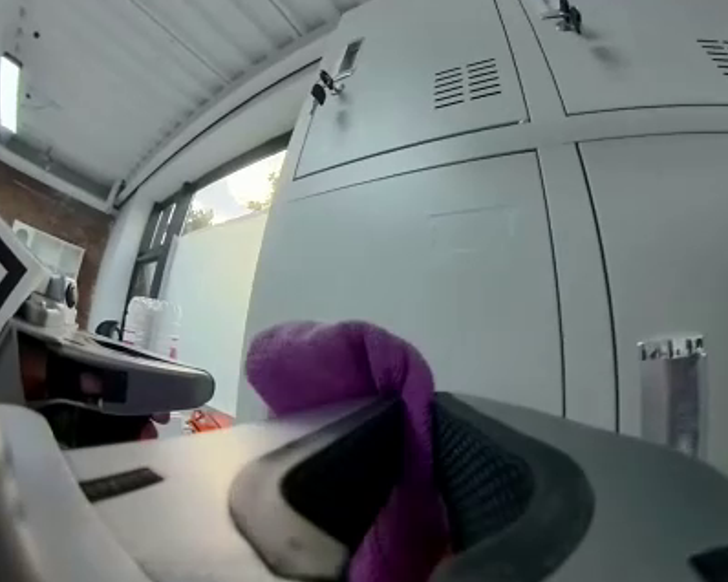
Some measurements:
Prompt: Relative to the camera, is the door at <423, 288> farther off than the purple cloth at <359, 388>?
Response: yes

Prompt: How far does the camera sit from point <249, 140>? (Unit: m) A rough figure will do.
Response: 1.87 m

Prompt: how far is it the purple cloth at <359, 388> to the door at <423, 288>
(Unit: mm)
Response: 99 mm

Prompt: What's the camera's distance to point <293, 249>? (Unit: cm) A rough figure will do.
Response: 28 cm

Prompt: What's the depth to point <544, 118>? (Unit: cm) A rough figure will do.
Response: 16 cm

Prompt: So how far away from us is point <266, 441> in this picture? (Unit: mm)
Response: 74 mm

